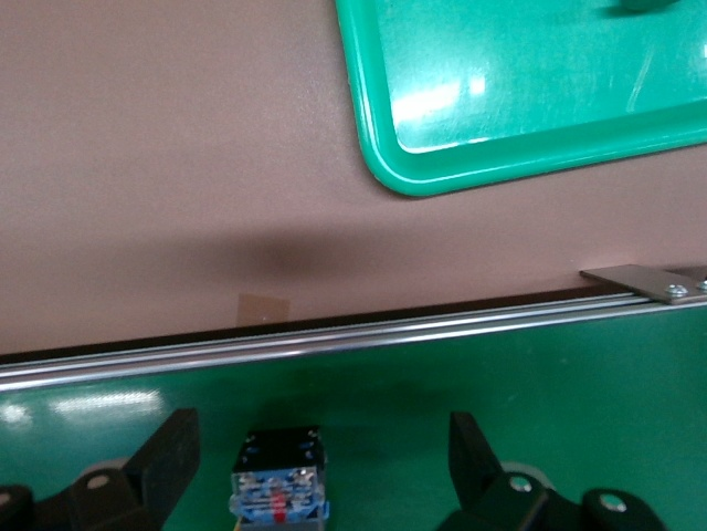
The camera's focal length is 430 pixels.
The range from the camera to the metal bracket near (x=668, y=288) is one hundred ninety-five millimetres.
